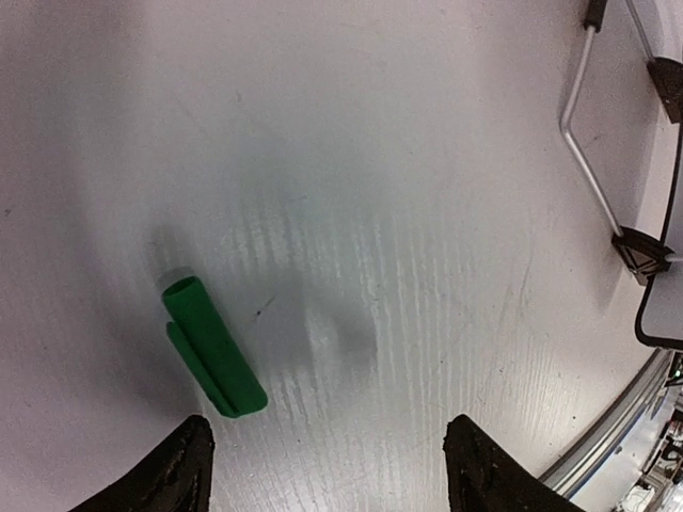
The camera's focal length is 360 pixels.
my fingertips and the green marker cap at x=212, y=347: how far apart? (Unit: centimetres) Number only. 4.1
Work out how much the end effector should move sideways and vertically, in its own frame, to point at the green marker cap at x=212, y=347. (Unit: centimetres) left 3.3 / up 2.3
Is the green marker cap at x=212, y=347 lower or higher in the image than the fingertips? higher
